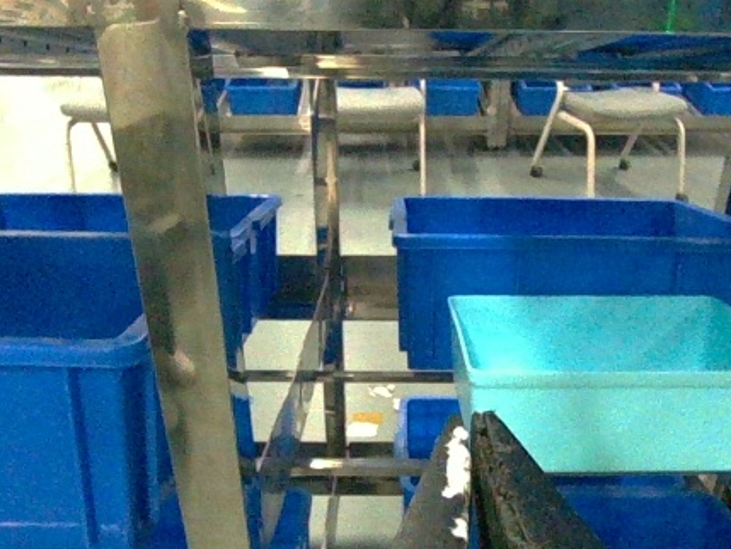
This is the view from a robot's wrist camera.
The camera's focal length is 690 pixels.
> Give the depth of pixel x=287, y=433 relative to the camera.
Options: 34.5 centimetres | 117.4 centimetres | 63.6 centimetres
63.6 centimetres
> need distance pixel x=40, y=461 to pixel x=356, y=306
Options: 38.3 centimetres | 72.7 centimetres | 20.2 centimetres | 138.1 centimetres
72.7 centimetres
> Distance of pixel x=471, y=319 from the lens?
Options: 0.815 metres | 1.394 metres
0.815 metres
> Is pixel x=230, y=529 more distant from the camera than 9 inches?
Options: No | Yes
Yes
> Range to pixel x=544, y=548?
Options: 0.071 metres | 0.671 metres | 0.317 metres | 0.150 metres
0.071 metres
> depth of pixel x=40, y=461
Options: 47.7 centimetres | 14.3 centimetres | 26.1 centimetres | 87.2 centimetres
47.7 centimetres
